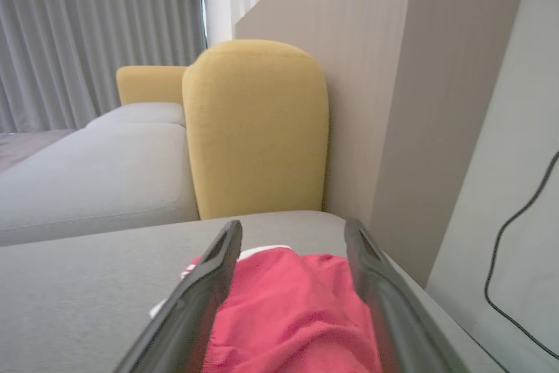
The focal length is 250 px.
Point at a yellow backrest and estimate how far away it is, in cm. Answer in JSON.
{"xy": [255, 102], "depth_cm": 49.6}
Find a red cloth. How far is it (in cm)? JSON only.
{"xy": [292, 324], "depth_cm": 18.8}
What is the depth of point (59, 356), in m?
0.218
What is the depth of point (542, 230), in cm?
42.7
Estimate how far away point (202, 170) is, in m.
0.550
